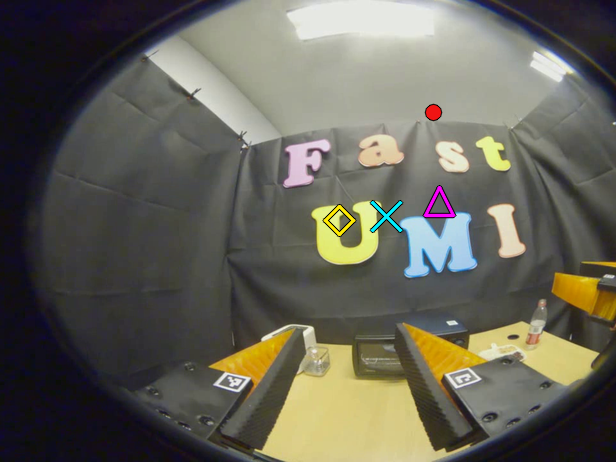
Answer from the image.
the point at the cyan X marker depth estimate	950 mm.
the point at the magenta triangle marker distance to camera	878 mm.
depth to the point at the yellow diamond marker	1022 mm.
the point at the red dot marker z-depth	1856 mm.
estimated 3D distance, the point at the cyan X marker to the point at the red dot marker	2234 mm.
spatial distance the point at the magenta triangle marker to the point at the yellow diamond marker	536 mm.
